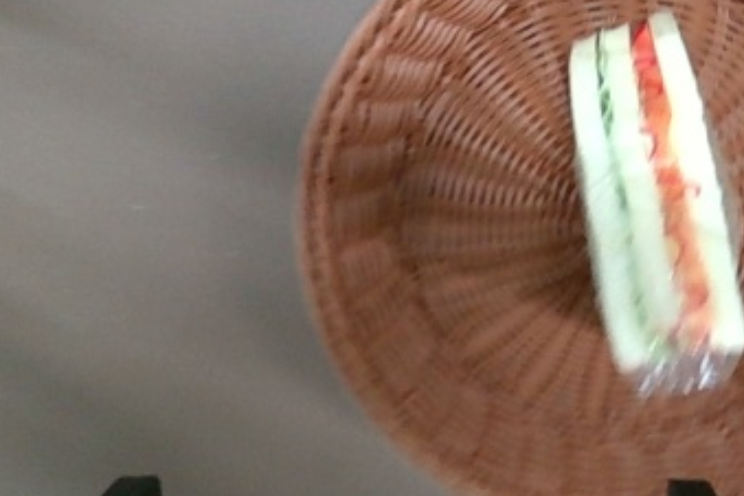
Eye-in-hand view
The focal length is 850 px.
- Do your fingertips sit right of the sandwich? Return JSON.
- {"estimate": false}
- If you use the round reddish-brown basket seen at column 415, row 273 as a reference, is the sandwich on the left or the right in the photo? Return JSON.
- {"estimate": "right"}
